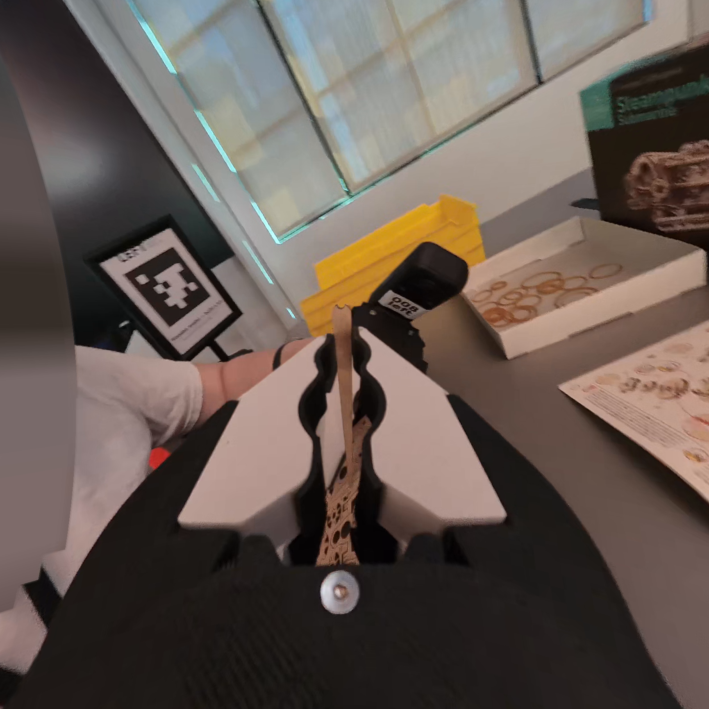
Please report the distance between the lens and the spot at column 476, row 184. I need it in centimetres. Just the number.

264.8

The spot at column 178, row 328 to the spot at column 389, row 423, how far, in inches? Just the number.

34.6

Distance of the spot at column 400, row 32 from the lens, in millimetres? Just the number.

2305

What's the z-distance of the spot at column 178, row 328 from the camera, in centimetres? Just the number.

82.9

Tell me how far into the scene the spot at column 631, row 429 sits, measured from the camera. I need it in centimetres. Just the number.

21.3

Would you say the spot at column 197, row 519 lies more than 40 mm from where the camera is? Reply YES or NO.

YES

